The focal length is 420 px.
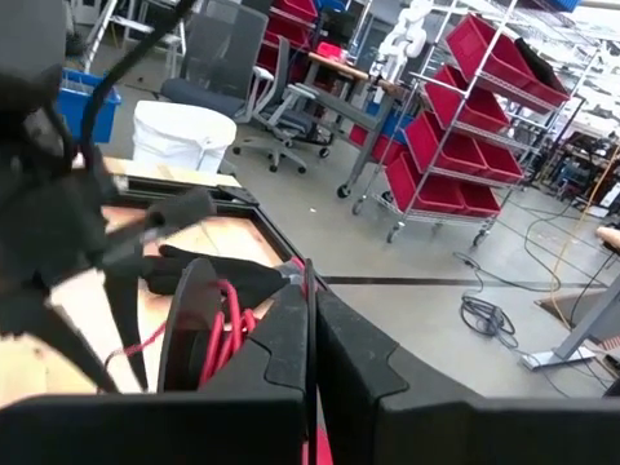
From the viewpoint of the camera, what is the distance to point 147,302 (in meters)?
0.421

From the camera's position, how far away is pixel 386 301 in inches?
90.40

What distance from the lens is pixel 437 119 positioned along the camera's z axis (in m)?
2.993

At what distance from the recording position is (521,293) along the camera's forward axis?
313.4 centimetres

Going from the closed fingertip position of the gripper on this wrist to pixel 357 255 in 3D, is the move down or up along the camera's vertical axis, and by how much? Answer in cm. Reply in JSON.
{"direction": "down", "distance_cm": 12.4}

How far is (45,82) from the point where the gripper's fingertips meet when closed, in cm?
14.8

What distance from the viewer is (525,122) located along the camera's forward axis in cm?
354.2

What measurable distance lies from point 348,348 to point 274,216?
8.757 ft

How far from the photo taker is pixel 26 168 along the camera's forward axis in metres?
0.178

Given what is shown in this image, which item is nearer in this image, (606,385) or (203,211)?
(203,211)

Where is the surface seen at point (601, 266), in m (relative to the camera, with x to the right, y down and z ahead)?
(2.797, 0.332, 4.290)

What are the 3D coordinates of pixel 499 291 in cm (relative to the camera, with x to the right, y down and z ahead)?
(130.3, 41.0, 302.8)

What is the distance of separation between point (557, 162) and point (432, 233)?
2.833 m

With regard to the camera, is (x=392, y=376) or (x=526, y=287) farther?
(x=526, y=287)

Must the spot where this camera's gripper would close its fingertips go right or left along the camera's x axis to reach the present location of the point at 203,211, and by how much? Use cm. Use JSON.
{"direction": "left", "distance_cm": 6.6}

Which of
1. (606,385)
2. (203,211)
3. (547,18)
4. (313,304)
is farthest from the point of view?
(547,18)

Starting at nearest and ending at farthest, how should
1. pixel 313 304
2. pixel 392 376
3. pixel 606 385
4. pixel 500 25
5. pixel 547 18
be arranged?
1. pixel 392 376
2. pixel 313 304
3. pixel 606 385
4. pixel 500 25
5. pixel 547 18

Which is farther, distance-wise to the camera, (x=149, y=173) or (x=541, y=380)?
(x=541, y=380)

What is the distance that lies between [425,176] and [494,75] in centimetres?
76.0

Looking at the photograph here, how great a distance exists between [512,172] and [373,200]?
3.626 feet

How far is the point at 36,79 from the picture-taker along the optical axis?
16.0cm

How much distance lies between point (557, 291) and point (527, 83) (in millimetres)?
1614

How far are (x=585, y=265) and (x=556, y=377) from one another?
2398 mm

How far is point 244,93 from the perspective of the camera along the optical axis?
2.784 meters

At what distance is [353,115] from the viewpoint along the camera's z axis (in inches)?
136.54

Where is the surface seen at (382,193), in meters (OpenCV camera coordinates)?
(0.594, -0.327, 3.552)

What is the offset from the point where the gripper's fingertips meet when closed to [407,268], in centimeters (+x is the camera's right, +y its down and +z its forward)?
(62.5, 21.3, 268.6)
